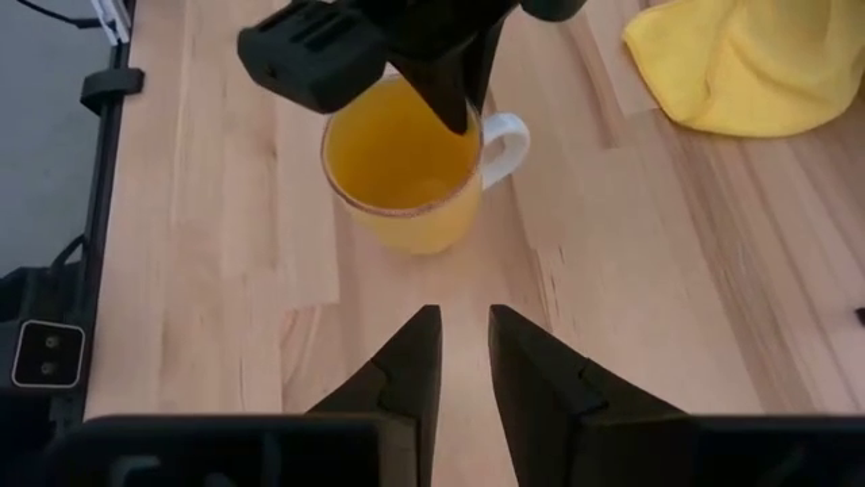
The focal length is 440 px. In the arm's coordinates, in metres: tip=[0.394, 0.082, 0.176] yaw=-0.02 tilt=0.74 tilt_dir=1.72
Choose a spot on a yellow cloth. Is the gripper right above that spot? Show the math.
Yellow cloth: at (752, 62)
Where the gripper would land: (488, 378)
Gap right in the image ≈ 0.203 m
Gap up in the image ≈ 0.221 m
Image right, in the arm's axes = (cos(yaw), sin(yaw)) = (cos(-0.02), sin(-0.02)) = (1.000, -0.020)
Image up, in the arm's axes = (-sin(yaw), cos(yaw)) = (0.020, 1.000)
Move = gap right × image right + gap up × image up = 0.203 × (1.000, -0.020) + 0.221 × (0.020, 1.000) = (0.207, 0.217) m
Goal = tip + move = (0.394, 0.082) + (0.207, 0.217) = (0.601, 0.299) m
Length of the move = √(0.207² + 0.217²) = 0.300 m
Lined up (within 0.02 m)? 0.300 ≥ 0.02, so no
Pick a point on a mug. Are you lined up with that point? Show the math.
Mug: at (410, 176)
Where the gripper would land: (488, 378)
Gap right in the image ≈ -0.046 m
Gap up in the image ≈ 0.125 m
Image right, in the arm's axes = (cos(yaw), sin(yaw)) = (cos(-0.02), sin(-0.02)) = (1.000, -0.020)
Image up, in the arm's axes = (-sin(yaw), cos(yaw)) = (0.020, 1.000)
Move = gap right × image right + gap up × image up = -0.046 × (1.000, -0.020) + 0.125 × (0.020, 1.000) = (-0.043, 0.126) m
Goal = tip + move = (0.394, 0.082) + (-0.043, 0.126) = (0.351, 0.208) m
Length of the move = √((-0.043)² + 0.126²) = 0.133 m
Lined up (within 0.02 m)? 0.133 ≥ 0.02, so no
